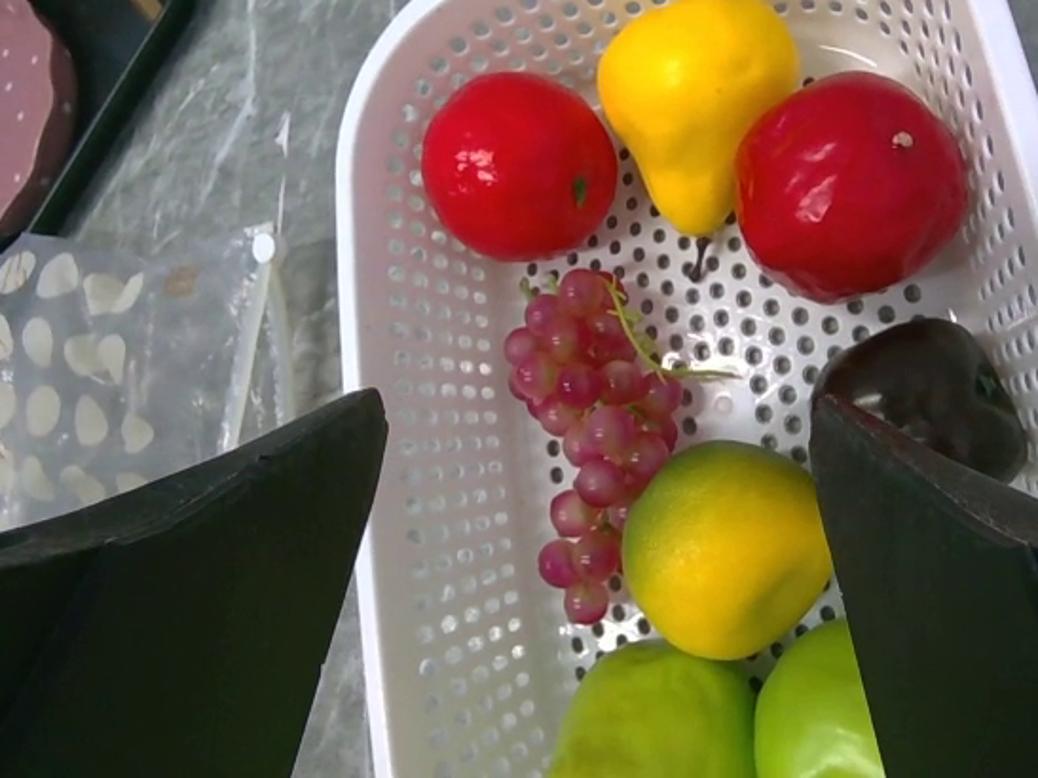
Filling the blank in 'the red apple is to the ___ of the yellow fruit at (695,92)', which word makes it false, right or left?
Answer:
Right
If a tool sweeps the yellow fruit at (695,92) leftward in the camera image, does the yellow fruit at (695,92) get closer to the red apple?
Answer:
Yes
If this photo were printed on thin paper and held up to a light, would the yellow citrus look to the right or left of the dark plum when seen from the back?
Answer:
Right
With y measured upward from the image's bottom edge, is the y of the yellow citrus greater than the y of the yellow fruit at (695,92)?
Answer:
No
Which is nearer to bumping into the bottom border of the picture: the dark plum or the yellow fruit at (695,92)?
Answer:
The dark plum
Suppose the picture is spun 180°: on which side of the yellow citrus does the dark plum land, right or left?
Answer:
Left
